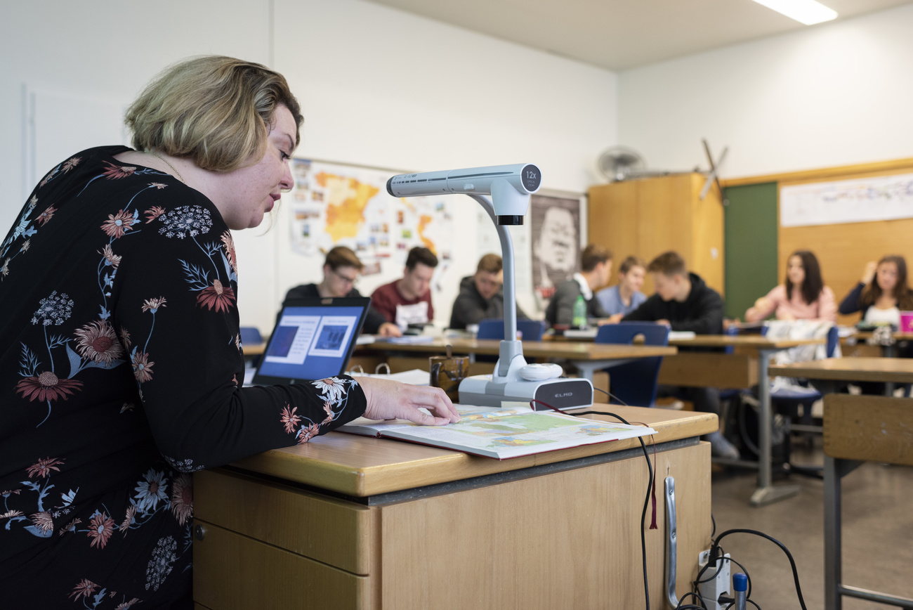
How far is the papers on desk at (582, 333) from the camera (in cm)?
452.3
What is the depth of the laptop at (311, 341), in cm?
192.4
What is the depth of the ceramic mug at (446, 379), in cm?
145.6
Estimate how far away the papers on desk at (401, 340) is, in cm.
365.6
